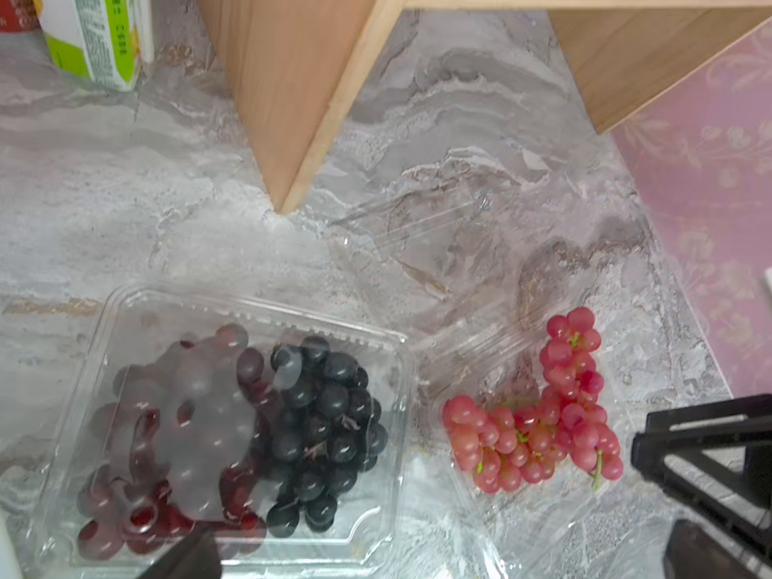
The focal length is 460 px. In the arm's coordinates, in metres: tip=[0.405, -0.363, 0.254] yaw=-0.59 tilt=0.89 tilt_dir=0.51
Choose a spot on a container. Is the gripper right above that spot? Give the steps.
Container: at (194, 458)
Where the gripper would land: (275, 476)
Error right in the image ≈ -0.043 m
Error up in the image ≈ 0.010 m
Image right, in the arm's axes = (cos(yaw), sin(yaw)) = (cos(-0.59), sin(-0.59)) = (0.831, -0.556)
Image up, in the arm's axes = (-sin(yaw), cos(yaw)) = (0.556, 0.831)
Move = error right × image right + error up × image up = -0.043 × (0.831, -0.556) + 0.010 × (0.556, 0.831) = (-0.030, 0.032) m
Target = tip + move = (0.405, -0.363) + (-0.030, 0.032) = (0.375, -0.331) m
Length of the move = √((-0.030)² + 0.032²) = 0.044 m
Lined up (within 0.02 m)? 0.044 ≥ 0.02, so no
